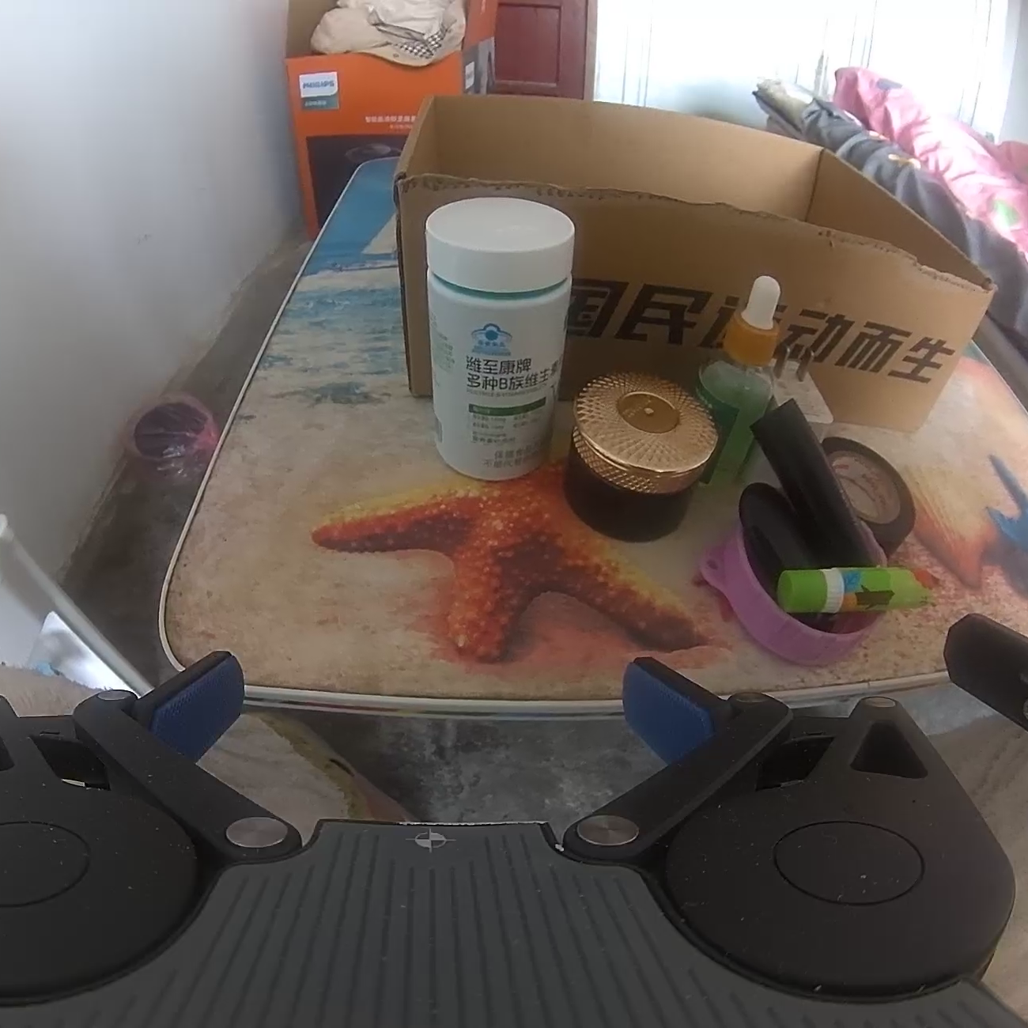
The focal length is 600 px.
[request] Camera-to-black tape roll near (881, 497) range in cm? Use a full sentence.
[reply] The distance from the camera to the black tape roll near (881, 497) is 21.8 cm.
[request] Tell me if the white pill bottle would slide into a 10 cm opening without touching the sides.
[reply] yes
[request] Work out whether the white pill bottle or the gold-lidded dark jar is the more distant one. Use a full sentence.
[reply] Of the white pill bottle and the gold-lidded dark jar, the one with the larger depth is the gold-lidded dark jar.
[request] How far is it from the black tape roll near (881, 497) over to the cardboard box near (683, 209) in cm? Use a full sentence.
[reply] The black tape roll near (881, 497) and the cardboard box near (683, 209) sit about 15.9 cm from each other.
